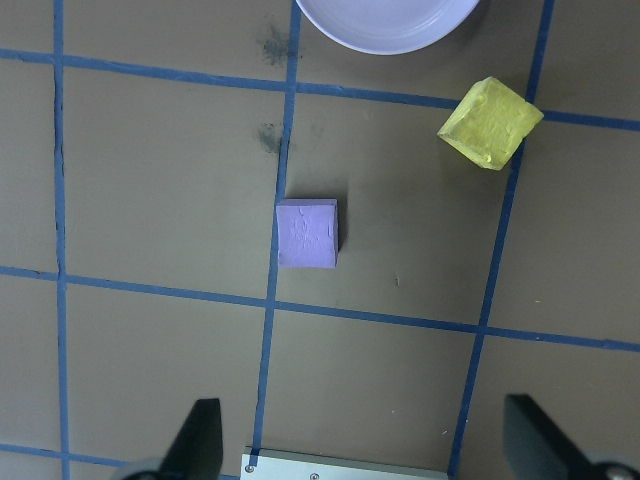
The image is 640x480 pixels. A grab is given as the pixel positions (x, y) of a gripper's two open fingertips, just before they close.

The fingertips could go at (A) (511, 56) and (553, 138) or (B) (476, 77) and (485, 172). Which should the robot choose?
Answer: B

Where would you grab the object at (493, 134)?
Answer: [[462, 165], [515, 87]]

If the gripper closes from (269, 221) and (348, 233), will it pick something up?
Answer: Yes

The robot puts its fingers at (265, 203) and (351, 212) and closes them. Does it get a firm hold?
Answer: Yes

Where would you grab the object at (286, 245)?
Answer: [[271, 230], [346, 229]]

